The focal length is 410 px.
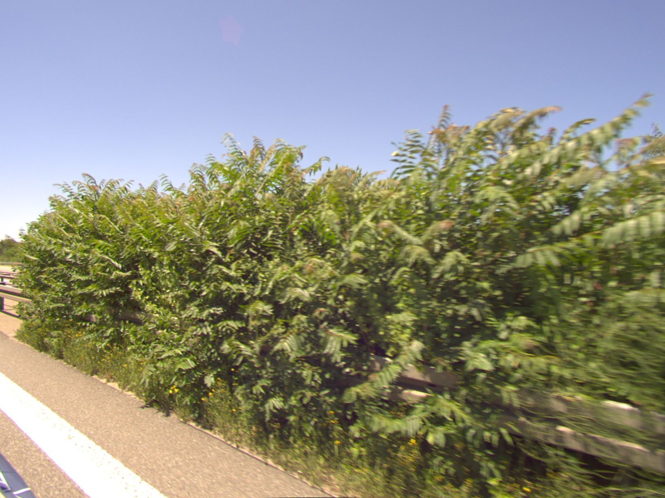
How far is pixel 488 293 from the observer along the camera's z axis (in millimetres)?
2495

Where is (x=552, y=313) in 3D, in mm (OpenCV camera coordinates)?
(1148, 329, 2215)

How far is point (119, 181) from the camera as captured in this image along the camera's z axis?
651 centimetres

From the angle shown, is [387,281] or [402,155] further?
[402,155]

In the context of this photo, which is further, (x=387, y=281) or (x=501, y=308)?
(x=387, y=281)

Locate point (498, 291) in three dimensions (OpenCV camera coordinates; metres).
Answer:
(0.95, 0.24, 2.43)

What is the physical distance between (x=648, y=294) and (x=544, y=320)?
1.57 ft

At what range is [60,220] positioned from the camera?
22.0 feet

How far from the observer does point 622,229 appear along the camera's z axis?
6.51 feet

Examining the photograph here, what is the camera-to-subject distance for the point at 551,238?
2.27 meters

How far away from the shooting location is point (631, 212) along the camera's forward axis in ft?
7.15

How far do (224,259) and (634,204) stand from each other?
11.0ft

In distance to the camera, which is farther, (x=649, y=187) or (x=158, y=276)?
(x=158, y=276)

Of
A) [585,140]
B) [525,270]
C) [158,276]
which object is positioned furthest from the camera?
[158,276]

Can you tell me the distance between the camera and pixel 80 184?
18.8ft

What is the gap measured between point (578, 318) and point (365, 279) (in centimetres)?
117

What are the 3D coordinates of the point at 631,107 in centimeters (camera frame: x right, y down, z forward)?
(158, -73, 225)

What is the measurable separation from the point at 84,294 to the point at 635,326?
1906 centimetres

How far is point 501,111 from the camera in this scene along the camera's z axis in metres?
2.66

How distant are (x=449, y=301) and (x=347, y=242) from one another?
1109mm

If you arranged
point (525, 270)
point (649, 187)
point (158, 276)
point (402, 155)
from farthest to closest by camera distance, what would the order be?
point (158, 276), point (402, 155), point (525, 270), point (649, 187)

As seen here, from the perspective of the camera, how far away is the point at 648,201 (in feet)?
6.91

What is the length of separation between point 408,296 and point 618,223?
4.11 ft
